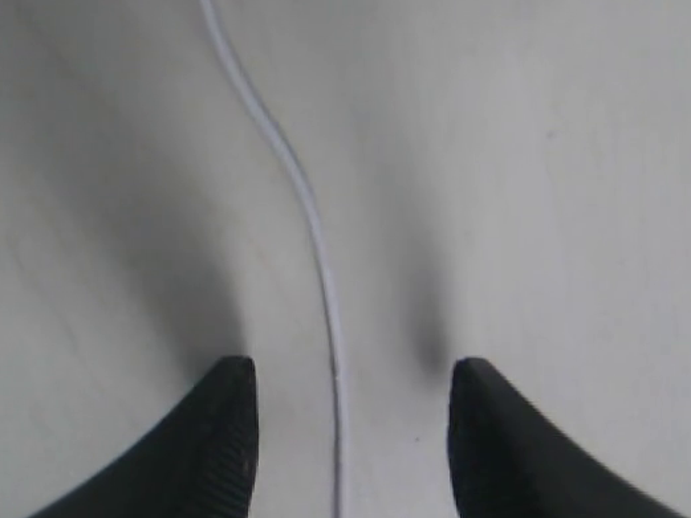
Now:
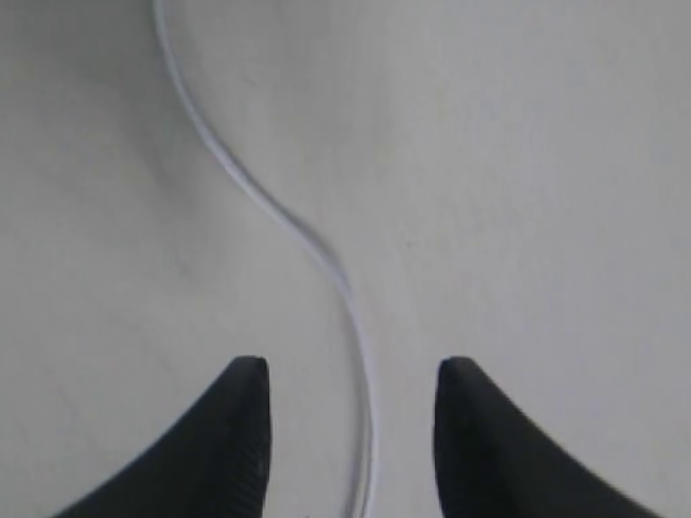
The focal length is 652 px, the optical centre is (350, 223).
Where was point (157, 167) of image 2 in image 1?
[260, 26]
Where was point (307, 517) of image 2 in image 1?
[419, 442]
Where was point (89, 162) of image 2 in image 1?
[183, 15]
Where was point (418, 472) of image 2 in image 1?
[547, 400]
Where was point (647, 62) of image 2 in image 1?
out of view
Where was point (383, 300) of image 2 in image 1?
[518, 200]
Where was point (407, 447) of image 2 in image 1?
[536, 371]
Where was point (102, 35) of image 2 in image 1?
out of view
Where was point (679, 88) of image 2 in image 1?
out of view
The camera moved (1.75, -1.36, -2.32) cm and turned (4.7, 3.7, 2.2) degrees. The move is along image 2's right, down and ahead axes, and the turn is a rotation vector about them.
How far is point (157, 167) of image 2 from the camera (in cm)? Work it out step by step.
In image 1: (260, 26)
Lens distortion: small
With the camera's turn undone = (260, 26) rotated by (-4.7, -3.7, -2.2) degrees = (213, 86)
Disparity in y = 86 - 167 = -81 px
Pixels from centre = 86 - 223 = -137 px
Depth = (focal length * move down - pixels from centre * move ahead) / disparity = (652 * (-1.36) - (-137) * (-2.32)) / (-81) = (-886.72 - 317.84) / (-81) = -1204.56 / (-81) = 14.9 cm
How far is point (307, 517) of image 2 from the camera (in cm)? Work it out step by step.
In image 1: (419, 442)
Lens distortion: small
With the camera's turn undone = (419, 442) rotated by (-4.7, -3.7, -2.2) degrees = (388, 500)
Disparity in x = 388 - 307 = 81 px
Pixels from centre = 388 - 350 = 38 px
Depth = (focal length * move right - pixels from centre * move ahead) / disparity = (652 * 1.75 - 38 * (-2.32)) / 81 = (1141 - (-88.16)) / 81 = 1229.16 / 81 = 15.2 cm
